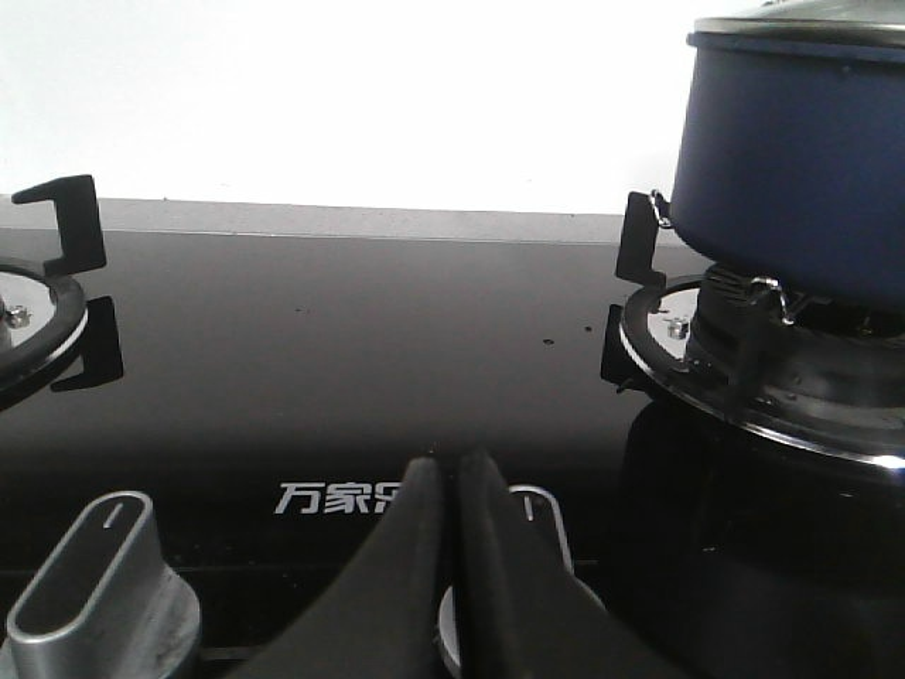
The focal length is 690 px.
How far away is the lid at (843, 27) from the hand's fingertips in inches?
=> That's about 7.9 in.
